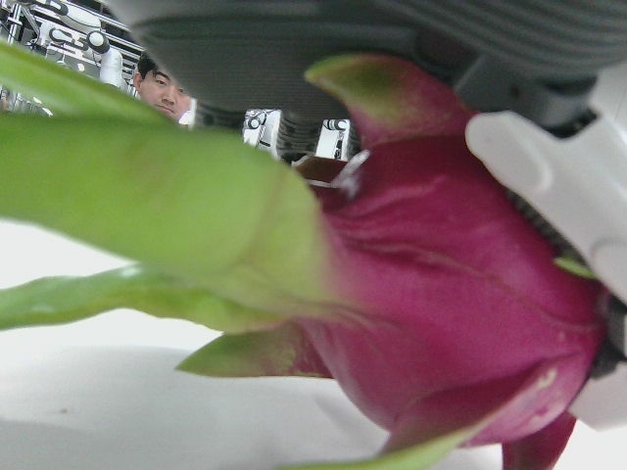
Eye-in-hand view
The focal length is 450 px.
Say how far pixel [240, 398] is from pixel [475, 205]. (in centimeters)
=> ~11.7 centimetres
What's the z-distance of pixel [273, 158] from the camera in centimeters?
=> ~9.4 centimetres
what's the real distance pixel [564, 397] to pixel [273, 158]
(in centimeters)
=> ~8.1 centimetres
Where along the depth axis is pixel [475, 205], counting from the camera in centimeters?
=> ~9.5 centimetres
Say how much deeper pixel [397, 353] sits than pixel [104, 186]. (in centimeters)
=> ~2.3 centimetres
How far from the camera would you say pixel [564, 397] is in centimeters?
=> ~9.7 centimetres
Which one is more in the foreground, pixel [240, 398] or pixel [409, 430]?
=> Pixel [409, 430]
